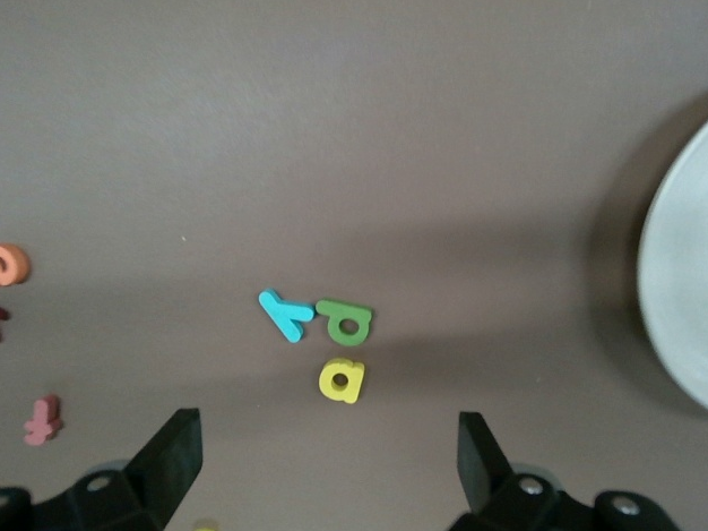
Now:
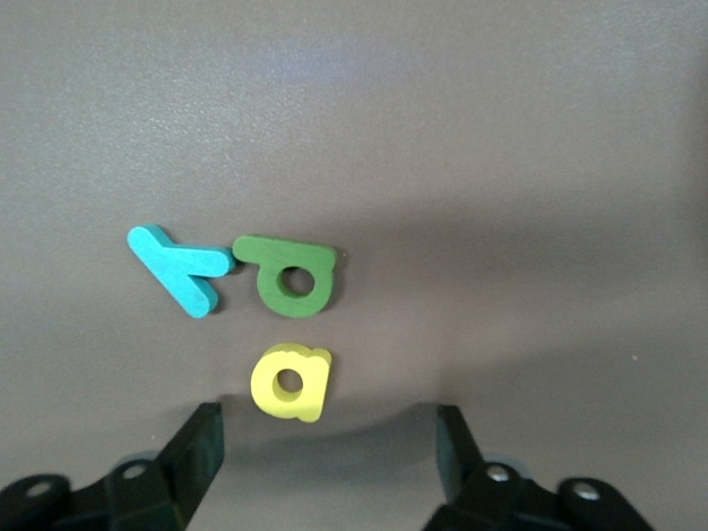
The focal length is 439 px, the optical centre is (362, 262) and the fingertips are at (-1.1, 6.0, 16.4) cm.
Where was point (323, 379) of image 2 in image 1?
[359, 380]
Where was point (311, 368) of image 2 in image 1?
[353, 373]
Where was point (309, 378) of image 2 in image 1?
[351, 379]
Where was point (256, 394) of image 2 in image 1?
[321, 386]
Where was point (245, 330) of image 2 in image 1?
[318, 349]
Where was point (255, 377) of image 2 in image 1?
[321, 377]
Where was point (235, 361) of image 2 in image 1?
[310, 366]
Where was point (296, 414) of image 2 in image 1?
[343, 398]
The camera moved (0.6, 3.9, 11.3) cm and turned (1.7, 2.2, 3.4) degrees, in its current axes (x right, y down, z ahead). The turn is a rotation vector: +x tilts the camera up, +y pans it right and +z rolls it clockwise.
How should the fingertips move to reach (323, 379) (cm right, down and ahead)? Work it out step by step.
Match in image 1: (359, 380)
Lens distortion: small
With the camera's turn undone = (359, 380) rotated by (-1.7, -2.2, -3.4) degrees = (350, 395)
Shift in x = 350 − 323 = 27 px
Pixels from centre = 350 − 362 = -12 px
Depth = (focal length × move right − pixels from centre × move ahead) / shift = (439 × 0.6 − (-12) × 11.3) / 27 = (263.4 − (-135.6)) / 27 = 399 / 27 = 14.8 cm
Right of the camera = (x − centre x) × depth / focal length = (323 − 362) × 14.8 / 439 = -1.3 cm
Down from the camera = (y − centre y) × depth / focal length = (379 − 262) × 14.8 / 439 = 3.9 cm
From the fingertips = (right, down, depth) − fingertips = (-1.3, 3.9, 14.8) − (-1.1, 6.0, 16.4) = (-0.2, -2.1, -1.6) cm
Between the fingers? no
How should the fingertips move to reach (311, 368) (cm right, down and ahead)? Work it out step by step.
Match in image 1: (353, 373)
Lens distortion: small
With the camera's turn undone = (353, 373) rotated by (-1.7, -2.2, -3.4) degrees = (343, 388)
Shift in x = 343 − 311 = 32 px
Pixels from centre = 343 − 362 = -19 px
Depth = (focal length × move right − pixels from centre × move ahead) / shift = (439 × 0.6 − (-19) × 11.3) / 32 = (263.4 − (-214.7)) / 32 = 478.1 / 32 = 14.9 cm
Right of the camera = (x − centre x) × depth / focal length = (311 − 362) × 14.9 / 439 = -1.7 cm
Down from the camera = (y − centre y) × depth / focal length = (368 − 262) × 14.9 / 439 = 3.6 cm
From the fingertips = (right, down, depth) − fingertips = (-1.7, 3.6, 14.9) − (-1.1, 6.0, 16.4) = (-0.6, -2.4, -1.5) cm
Between the fingers? no
